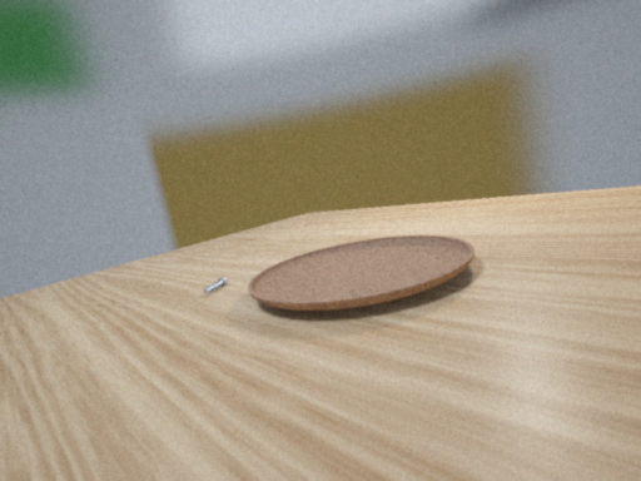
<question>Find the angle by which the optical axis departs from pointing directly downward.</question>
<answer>Approx. 80 deg</answer>
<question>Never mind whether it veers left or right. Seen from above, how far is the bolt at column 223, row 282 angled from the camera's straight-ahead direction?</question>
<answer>Approx. 21 deg</answer>
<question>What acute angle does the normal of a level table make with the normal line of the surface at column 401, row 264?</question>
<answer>Approx. 0 deg</answer>
